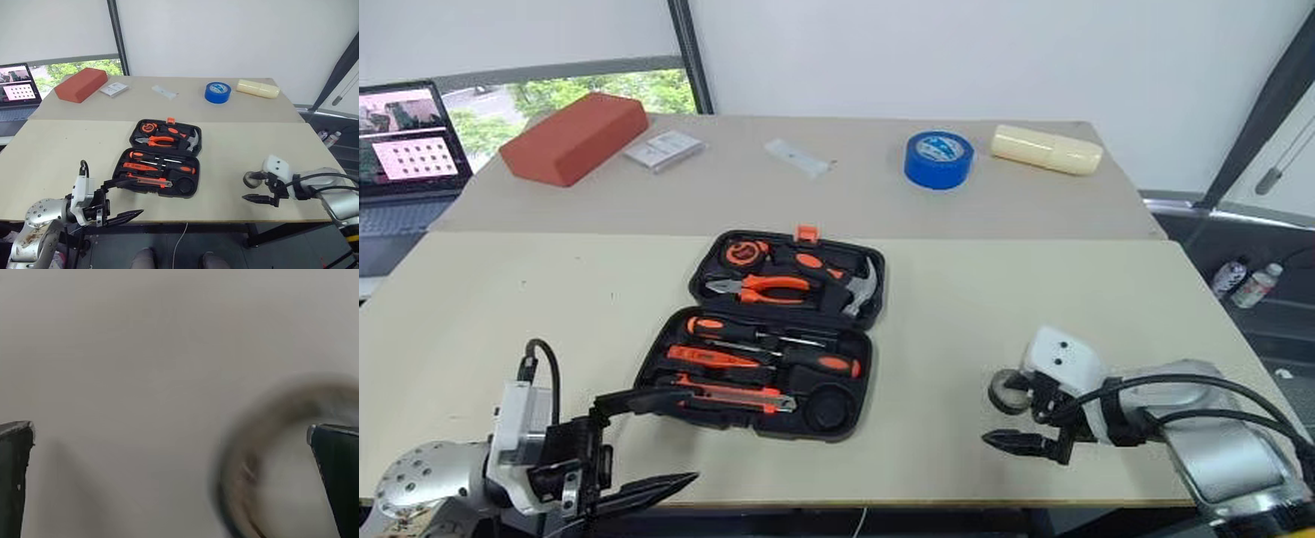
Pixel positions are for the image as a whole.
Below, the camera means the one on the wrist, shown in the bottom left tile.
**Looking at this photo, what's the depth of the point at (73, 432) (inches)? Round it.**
about 5 in

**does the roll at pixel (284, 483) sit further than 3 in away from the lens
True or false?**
true

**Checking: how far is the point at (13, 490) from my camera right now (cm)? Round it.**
about 8 cm

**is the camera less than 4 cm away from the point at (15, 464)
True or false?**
false

